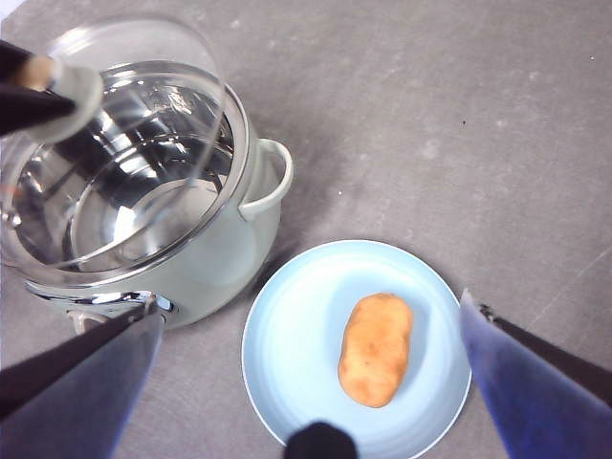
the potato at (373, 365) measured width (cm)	5.2
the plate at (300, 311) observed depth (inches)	16.4
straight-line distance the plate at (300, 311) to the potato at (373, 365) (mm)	102
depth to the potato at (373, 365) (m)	0.337
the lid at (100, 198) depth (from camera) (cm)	46.3
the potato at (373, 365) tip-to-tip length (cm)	9.1
